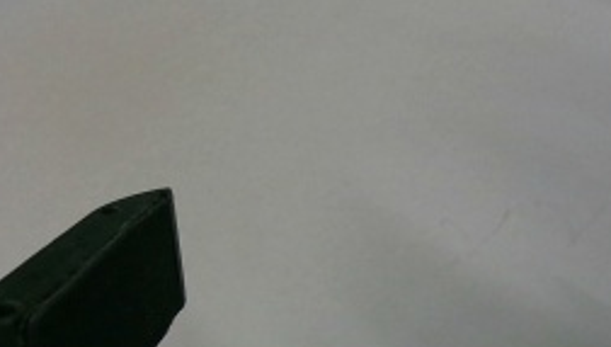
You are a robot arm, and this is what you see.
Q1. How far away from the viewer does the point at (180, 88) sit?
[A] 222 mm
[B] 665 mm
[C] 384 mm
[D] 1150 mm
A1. [A]

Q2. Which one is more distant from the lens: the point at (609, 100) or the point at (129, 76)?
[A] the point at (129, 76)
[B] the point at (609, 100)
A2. [A]

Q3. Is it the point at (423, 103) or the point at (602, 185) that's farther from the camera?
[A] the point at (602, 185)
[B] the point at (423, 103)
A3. [B]

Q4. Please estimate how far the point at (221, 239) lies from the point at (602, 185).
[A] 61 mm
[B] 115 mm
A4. [B]

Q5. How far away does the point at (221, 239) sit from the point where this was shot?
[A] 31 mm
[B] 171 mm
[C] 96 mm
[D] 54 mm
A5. [B]

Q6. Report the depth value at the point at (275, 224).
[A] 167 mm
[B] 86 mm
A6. [A]

